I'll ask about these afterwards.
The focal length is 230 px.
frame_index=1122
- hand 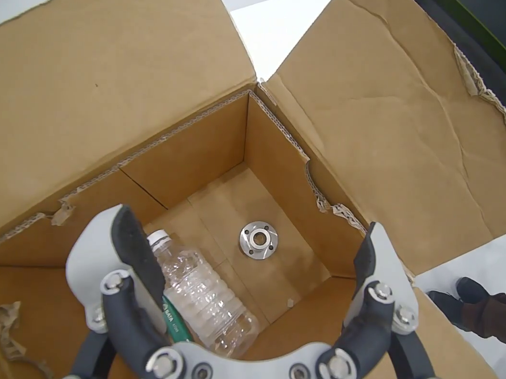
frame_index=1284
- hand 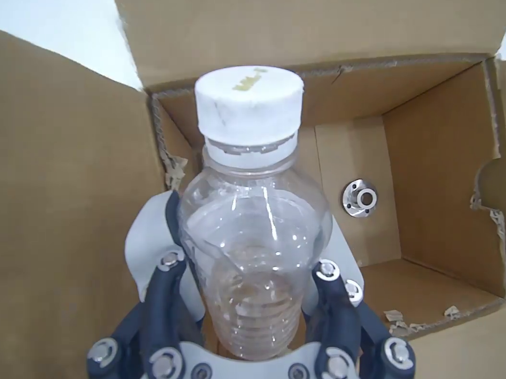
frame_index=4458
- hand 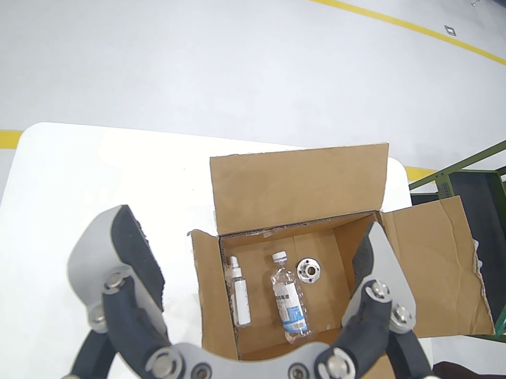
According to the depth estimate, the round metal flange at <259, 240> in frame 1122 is 342mm from the camera.
